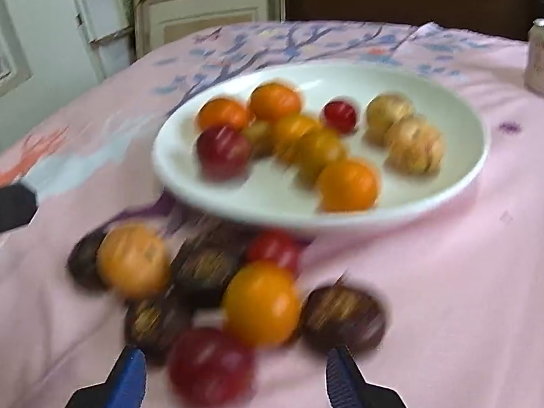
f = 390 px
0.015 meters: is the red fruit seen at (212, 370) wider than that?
Yes.
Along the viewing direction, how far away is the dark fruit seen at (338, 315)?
0.17 meters.
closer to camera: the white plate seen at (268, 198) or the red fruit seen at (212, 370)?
The red fruit.
